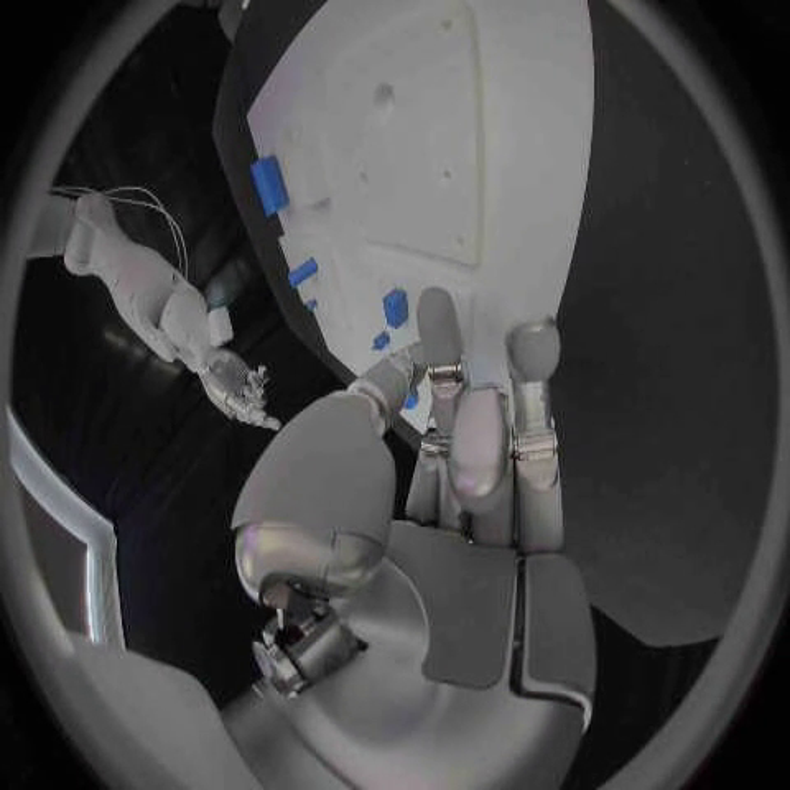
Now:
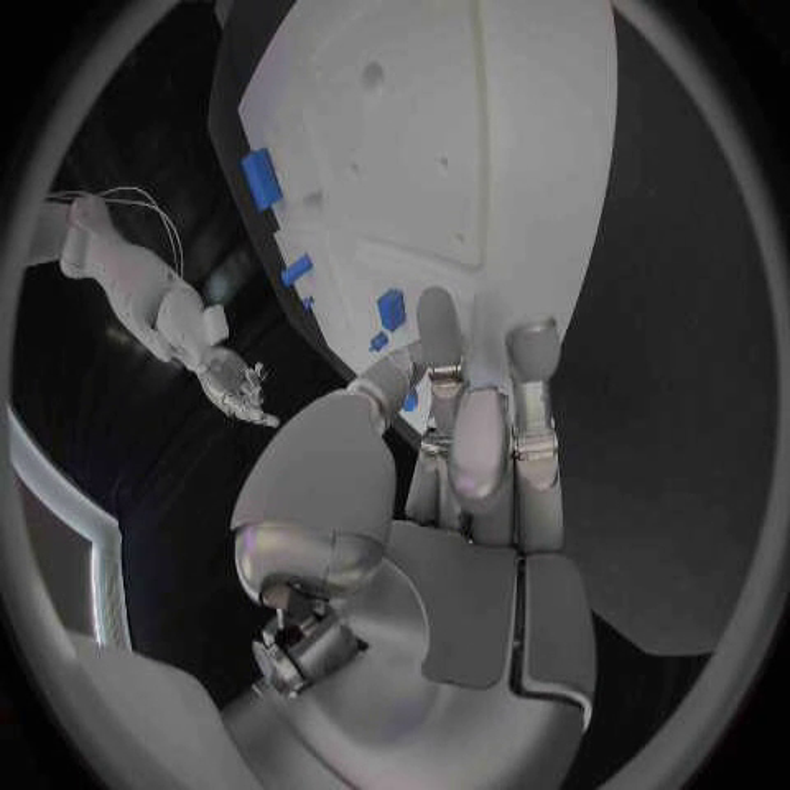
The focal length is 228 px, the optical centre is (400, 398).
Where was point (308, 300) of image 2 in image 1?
[311, 303]
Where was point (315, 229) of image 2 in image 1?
[320, 234]
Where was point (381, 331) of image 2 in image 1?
[383, 331]
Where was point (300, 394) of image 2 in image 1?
[299, 399]
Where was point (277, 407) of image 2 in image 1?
[277, 409]
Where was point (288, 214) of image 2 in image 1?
[295, 220]
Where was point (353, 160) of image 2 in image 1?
[360, 169]
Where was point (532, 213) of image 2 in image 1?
[523, 218]
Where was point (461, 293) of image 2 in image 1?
[461, 293]
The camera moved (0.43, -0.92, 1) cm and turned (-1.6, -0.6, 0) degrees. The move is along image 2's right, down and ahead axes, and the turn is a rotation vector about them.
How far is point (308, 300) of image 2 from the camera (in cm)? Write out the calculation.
In image 1: (311, 303)
Lens distortion: too large to triangulate
Depth ≈ 29.8 cm
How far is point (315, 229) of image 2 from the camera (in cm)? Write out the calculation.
In image 1: (320, 234)
Lens distortion: too large to triangulate
Depth ≈ 20.9 cm
